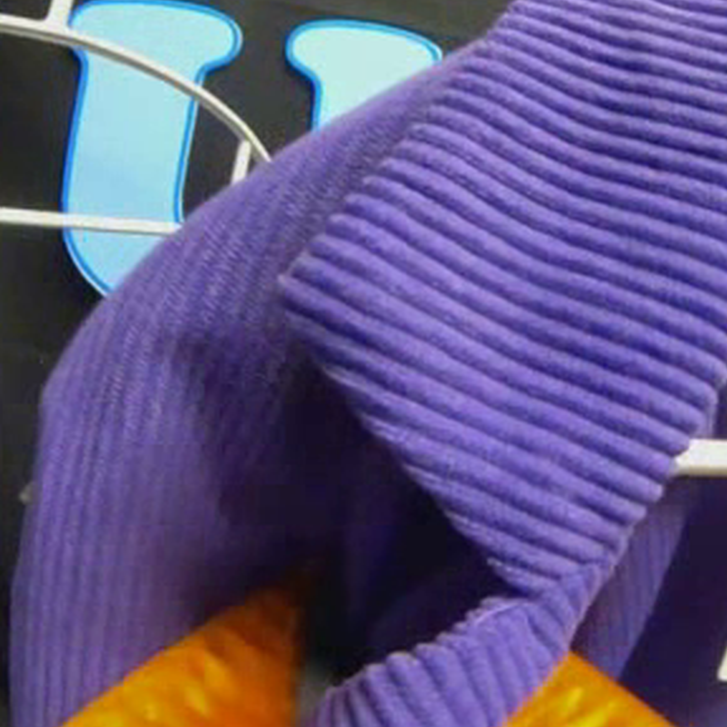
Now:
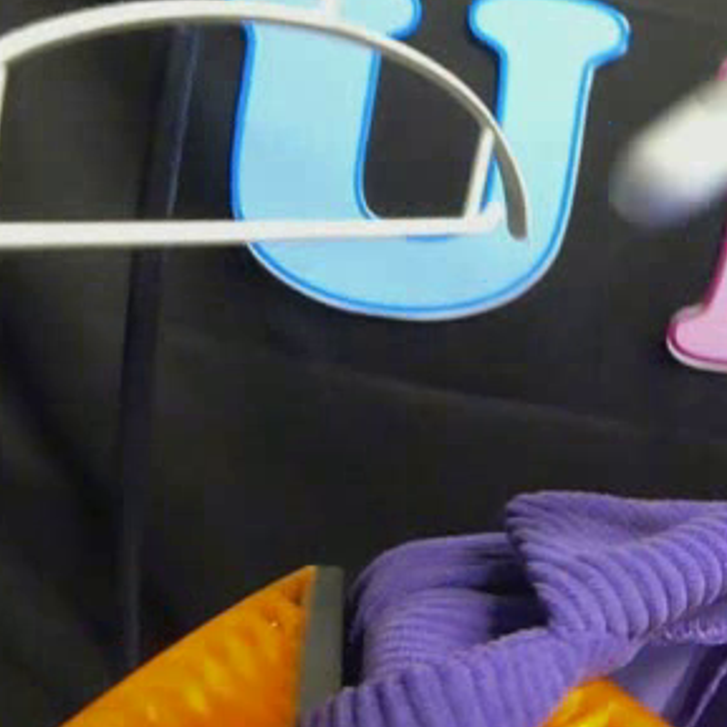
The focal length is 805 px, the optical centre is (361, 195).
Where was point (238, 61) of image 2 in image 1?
[71, 91]
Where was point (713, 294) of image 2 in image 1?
hidden
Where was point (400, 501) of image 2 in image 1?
hidden
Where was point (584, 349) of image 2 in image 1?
hidden
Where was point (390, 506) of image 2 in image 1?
hidden
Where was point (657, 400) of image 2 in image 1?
hidden
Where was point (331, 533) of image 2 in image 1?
hidden
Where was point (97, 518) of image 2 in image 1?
out of view
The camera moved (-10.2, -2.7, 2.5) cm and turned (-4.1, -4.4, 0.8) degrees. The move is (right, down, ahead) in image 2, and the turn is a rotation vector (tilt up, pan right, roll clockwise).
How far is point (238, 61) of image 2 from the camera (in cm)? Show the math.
Match in image 1: (71, 91)
Lens distortion: too large to triangulate
Depth ≈ 65.9 cm
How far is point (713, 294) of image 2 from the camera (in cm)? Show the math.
Match in image 1: hidden, so can't triangulate
Depth ≈ 60.4 cm
